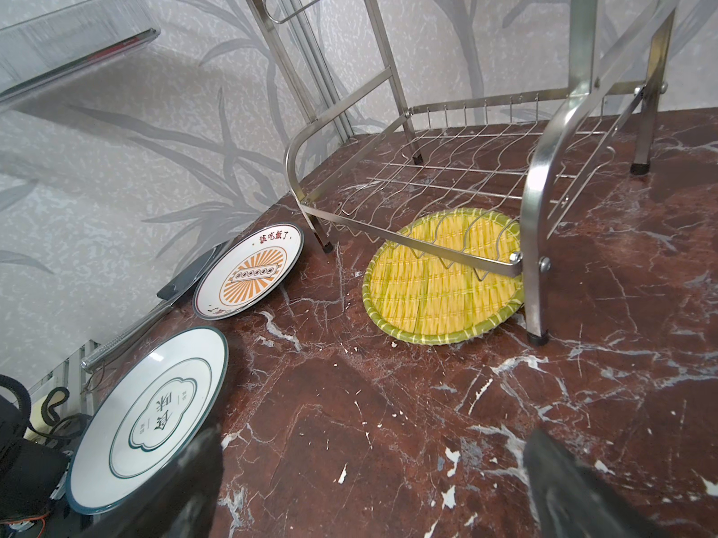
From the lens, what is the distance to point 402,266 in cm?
35.8

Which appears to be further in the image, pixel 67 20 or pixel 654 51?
pixel 67 20

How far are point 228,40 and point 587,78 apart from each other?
0.712 metres

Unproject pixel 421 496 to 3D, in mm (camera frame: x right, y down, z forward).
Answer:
(44, 148, 208)

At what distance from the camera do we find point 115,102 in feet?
1.830

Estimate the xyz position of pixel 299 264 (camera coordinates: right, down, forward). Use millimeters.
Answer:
(-92, -6, 478)

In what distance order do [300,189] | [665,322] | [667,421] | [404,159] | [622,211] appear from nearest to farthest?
[667,421] → [665,322] → [622,211] → [300,189] → [404,159]

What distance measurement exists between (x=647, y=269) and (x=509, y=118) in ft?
1.253

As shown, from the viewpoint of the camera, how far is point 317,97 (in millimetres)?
789

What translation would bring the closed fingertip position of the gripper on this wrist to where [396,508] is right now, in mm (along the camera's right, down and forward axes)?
(24, 105, 115)

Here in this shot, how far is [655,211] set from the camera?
10.97 inches

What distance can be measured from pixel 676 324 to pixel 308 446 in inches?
11.82

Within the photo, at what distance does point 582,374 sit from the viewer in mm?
215

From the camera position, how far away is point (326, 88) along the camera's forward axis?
77.8cm

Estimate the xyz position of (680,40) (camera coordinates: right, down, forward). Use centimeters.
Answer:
(38.2, -25.5, 34.8)

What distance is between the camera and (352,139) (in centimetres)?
77.6

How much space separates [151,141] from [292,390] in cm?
56.0

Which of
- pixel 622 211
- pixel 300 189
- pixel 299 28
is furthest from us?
pixel 299 28

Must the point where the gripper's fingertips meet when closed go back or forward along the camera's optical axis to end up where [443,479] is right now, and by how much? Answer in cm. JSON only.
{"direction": "forward", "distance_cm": 11.5}

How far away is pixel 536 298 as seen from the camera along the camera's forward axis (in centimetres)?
21.0

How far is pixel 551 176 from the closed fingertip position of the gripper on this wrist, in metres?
0.163

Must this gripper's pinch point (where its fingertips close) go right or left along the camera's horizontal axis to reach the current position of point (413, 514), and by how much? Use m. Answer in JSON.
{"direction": "right", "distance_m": 0.035}

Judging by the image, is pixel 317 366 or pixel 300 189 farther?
pixel 300 189

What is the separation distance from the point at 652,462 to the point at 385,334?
21.0cm

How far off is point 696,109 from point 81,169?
907 mm

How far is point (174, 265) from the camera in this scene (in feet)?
2.218

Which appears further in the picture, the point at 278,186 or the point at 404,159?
the point at 278,186
